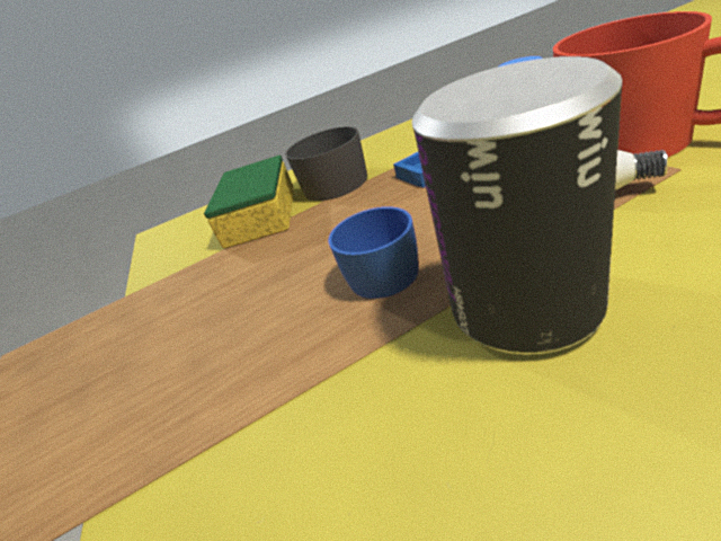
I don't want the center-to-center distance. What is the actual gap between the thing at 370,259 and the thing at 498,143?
2.8 cm
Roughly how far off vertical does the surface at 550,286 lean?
0 deg
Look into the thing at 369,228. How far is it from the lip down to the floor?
3.1 cm
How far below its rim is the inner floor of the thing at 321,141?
3.6 cm
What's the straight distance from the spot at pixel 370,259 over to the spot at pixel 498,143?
11.4 cm
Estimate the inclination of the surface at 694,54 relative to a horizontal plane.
90 deg
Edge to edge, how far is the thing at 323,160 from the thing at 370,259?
11.4 cm
